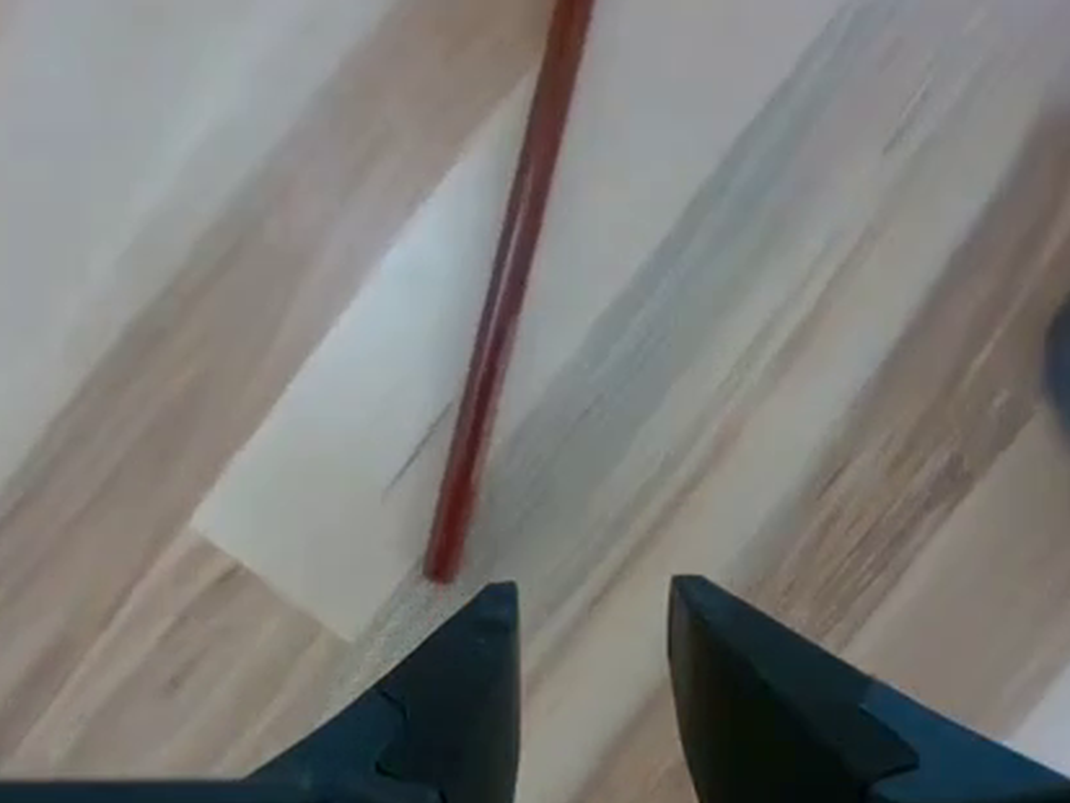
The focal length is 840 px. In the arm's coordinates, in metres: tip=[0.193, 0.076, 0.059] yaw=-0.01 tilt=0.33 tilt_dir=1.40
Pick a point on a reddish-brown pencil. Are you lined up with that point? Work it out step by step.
Reddish-brown pencil: pixel (449, 527)
Going straight down, the gripper lands at: (544, 550)
Offset right in the picture ~ -0.020 m
Offset up in the picture ~ 0.006 m
Picture right, in the arm's axes = (cos(yaw), sin(yaw)) = (cos(-0.01), sin(-0.01)) = (1.000, -0.010)
Picture up, in the arm's axes = (-sin(yaw), cos(yaw)) = (0.010, 1.000)
Move = offset right * picture right + offset up * picture up = -0.020 * (1.000, -0.010) + 0.006 * (0.010, 1.000) = (-0.020, 0.006) m
New position = tip + move = (0.193, 0.076) + (-0.020, 0.006) = (0.173, 0.082) m
Distance to move = sqrt((-0.020)**2 + 0.006**2) = 0.021 m
Lined up (within 0.02 m)? 0.021 >= 0.02, so no
